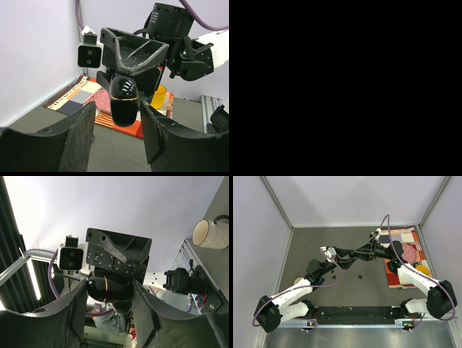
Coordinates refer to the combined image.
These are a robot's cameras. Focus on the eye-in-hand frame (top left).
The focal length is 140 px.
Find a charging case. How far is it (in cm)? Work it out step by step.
Position in the image: (123, 102)
Endpoints: (122, 75), (125, 126)
Apparent size = √((125 − 122)² + (126 − 75)²) = 51 px
Real size ≈ 4.2 cm
Distance = focal length × real size / apparent size = 140 × 4.2 / 51 = 11.5 cm
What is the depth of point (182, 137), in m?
0.06
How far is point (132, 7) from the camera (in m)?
0.68
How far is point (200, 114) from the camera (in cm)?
61.0
